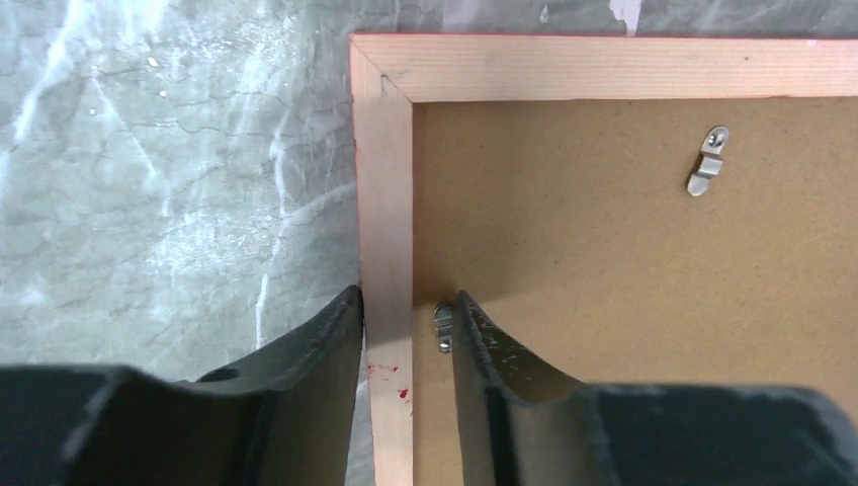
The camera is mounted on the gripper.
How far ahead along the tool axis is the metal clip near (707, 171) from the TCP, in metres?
0.030 metres

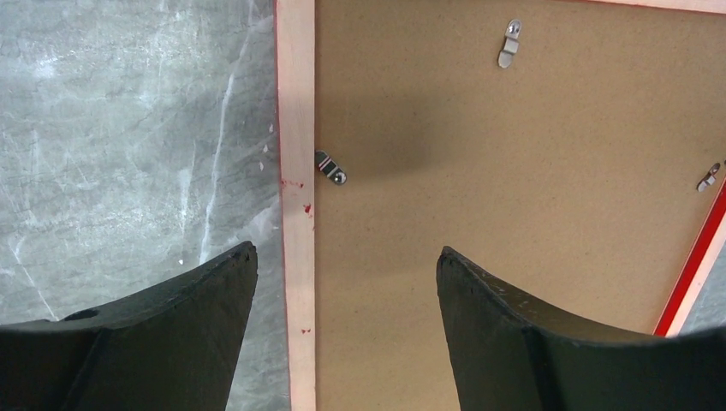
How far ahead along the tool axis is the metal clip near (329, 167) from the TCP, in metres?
0.053 metres

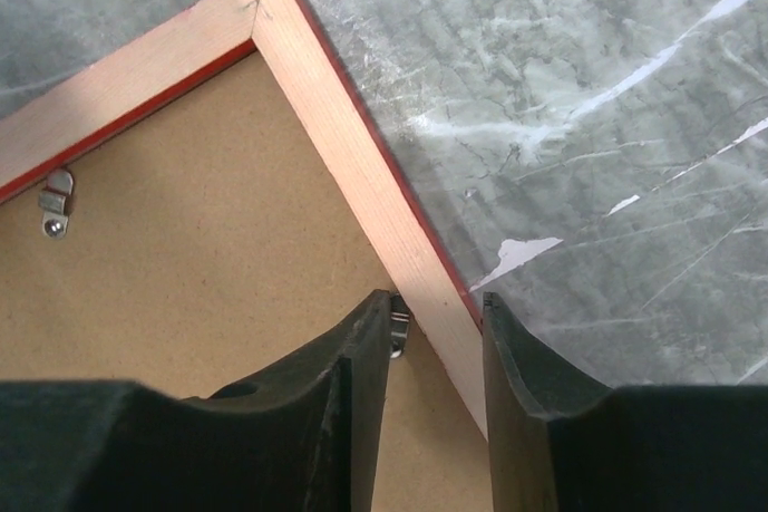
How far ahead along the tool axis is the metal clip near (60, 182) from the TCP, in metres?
0.027 metres

